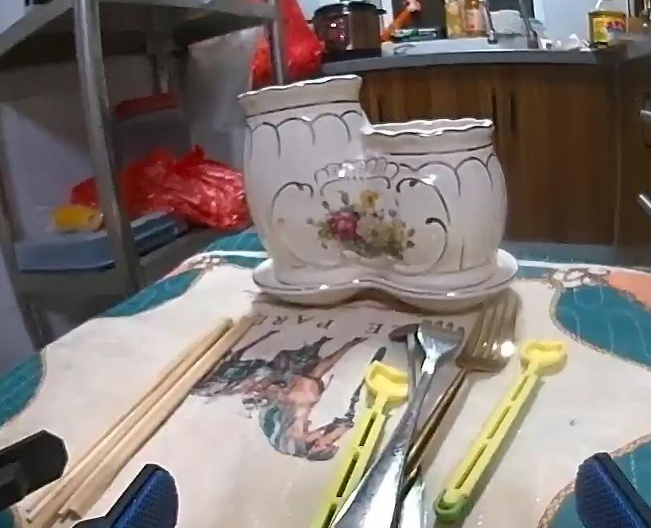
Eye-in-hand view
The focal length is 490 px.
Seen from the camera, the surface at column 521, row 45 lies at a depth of 1807 millimeters.
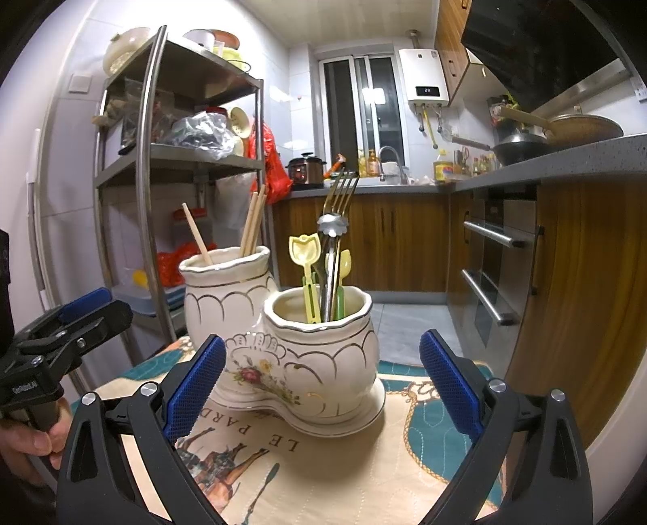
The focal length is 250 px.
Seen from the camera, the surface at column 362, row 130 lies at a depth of 2033 millimeters.
